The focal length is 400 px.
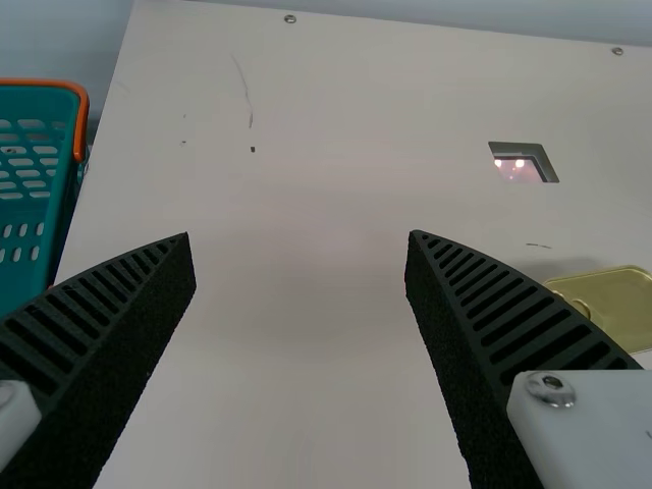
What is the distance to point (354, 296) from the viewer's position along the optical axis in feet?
0.939

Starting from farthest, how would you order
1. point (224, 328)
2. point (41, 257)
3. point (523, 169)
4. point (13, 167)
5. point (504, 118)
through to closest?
1. point (13, 167)
2. point (504, 118)
3. point (523, 169)
4. point (41, 257)
5. point (224, 328)

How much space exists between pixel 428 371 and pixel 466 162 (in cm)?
20.7

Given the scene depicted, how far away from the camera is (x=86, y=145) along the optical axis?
0.361 m

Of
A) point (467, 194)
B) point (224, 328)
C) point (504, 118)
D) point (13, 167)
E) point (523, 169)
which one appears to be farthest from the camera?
point (13, 167)

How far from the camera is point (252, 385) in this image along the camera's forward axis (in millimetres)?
245

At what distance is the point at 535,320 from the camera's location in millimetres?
86

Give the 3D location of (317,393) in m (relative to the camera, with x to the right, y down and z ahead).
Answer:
(-0.006, 0.097, 0.248)

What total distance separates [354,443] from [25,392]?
0.207m

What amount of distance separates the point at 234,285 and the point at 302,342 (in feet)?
0.201

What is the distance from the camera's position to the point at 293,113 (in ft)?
1.233

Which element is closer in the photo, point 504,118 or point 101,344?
point 101,344

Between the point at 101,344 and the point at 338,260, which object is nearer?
the point at 101,344

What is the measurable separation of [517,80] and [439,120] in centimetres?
14.1

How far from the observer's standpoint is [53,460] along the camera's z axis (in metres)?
0.068

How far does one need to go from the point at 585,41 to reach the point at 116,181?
2.140ft

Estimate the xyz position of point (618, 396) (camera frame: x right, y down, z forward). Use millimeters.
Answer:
(47, 26, 64)

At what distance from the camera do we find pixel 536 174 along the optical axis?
38.6 cm

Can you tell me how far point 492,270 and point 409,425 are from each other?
178 mm

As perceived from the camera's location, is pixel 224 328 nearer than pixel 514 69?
Yes

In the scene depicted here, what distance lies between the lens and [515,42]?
1.683 ft

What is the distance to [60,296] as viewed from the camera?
0.303 ft

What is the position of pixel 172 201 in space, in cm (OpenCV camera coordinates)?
(-11.8, -2.8, 30.5)
